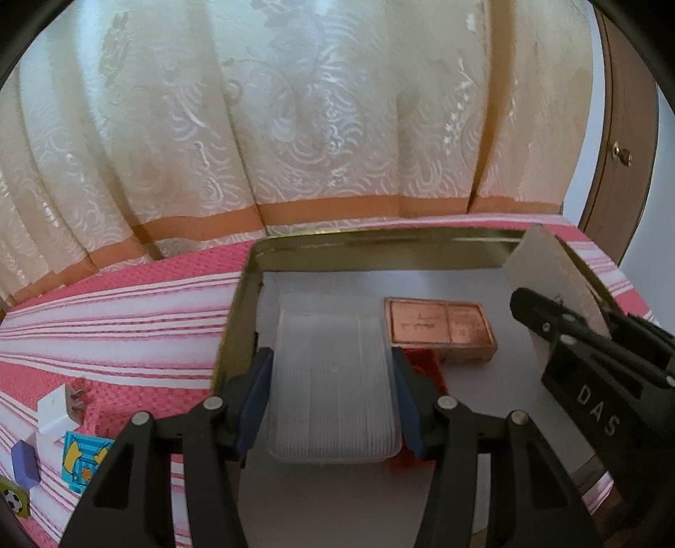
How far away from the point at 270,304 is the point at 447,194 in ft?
0.80

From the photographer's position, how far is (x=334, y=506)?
3.56 inches

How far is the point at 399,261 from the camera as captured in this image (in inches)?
7.96

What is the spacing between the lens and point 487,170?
0.26 metres

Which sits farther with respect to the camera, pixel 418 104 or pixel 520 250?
pixel 418 104

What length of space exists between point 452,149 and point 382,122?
3.65 inches

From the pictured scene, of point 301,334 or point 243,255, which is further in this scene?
point 243,255

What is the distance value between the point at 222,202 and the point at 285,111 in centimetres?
11.0

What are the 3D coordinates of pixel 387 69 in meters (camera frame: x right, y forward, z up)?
(0.051, 0.163, 0.194)

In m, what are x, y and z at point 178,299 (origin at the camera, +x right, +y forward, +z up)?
(-0.140, 0.209, -0.011)

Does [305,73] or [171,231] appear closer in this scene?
[305,73]

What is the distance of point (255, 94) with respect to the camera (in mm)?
179

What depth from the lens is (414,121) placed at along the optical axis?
0.710ft

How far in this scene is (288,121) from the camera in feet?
0.65

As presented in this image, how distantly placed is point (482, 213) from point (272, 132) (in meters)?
0.29

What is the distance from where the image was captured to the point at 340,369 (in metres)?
0.11

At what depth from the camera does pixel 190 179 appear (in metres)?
0.21

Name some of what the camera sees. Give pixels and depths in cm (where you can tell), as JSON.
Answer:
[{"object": "blue cartoon card", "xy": [82, 460]}, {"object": "pink striped cloth", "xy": [106, 321]}, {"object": "purple block", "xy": [23, 462]}, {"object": "white charger", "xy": [57, 411]}, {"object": "copper-coloured box", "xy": [439, 327], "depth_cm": 14.9}, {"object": "clear ribbed plastic box", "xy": [331, 380]}]
